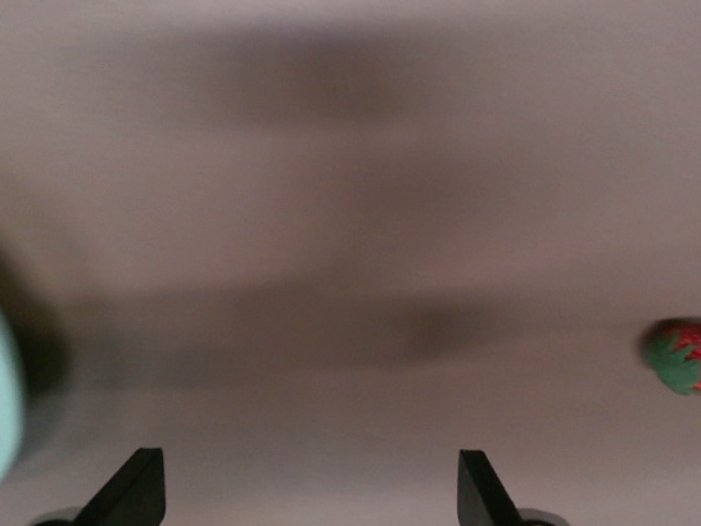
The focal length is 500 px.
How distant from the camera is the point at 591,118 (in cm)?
18.4

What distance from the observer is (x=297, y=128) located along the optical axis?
0.180 meters

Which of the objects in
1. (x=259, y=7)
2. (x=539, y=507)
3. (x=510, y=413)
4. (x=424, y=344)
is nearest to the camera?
(x=259, y=7)

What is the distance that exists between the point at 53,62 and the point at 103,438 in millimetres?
171

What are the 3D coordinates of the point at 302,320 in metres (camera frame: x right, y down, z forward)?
(-0.021, 0.025, 0.215)

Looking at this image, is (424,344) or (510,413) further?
(510,413)

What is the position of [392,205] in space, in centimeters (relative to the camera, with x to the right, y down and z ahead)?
(1.6, -2.2, 19.5)

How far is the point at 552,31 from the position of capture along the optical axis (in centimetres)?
17.0

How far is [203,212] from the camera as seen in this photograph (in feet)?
0.628

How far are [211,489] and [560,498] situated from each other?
194mm

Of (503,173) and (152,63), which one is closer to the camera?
(152,63)

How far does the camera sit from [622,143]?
0.188 m

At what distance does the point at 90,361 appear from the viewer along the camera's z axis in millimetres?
218

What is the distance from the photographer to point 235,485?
25.9 cm

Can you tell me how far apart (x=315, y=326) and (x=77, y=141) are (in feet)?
0.382

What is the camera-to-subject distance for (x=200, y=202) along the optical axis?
18.9 cm

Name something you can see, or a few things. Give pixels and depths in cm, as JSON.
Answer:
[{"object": "berry", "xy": [696, 356], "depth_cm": 21.8}]

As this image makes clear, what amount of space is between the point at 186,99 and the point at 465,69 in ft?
0.319
